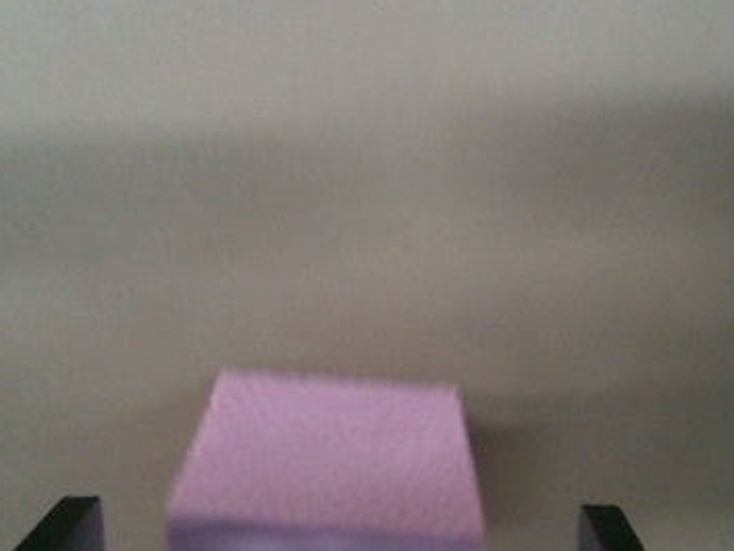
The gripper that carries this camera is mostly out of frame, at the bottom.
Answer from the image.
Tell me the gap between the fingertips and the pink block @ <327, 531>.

~1.0 inches

